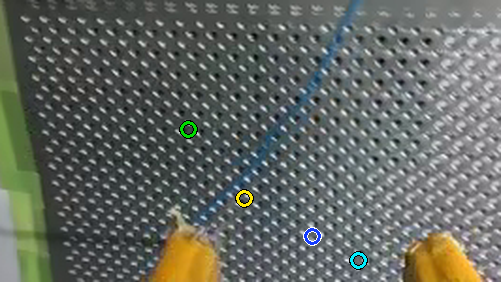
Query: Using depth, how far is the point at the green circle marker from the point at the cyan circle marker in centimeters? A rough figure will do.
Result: 23 cm
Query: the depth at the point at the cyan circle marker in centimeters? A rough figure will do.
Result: 60 cm
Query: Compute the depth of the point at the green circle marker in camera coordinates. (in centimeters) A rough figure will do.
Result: 59 cm
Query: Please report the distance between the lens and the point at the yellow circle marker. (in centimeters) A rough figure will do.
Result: 61 cm
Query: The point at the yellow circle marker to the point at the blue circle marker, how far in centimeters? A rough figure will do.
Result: 8 cm
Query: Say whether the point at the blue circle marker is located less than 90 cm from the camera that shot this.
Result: Yes
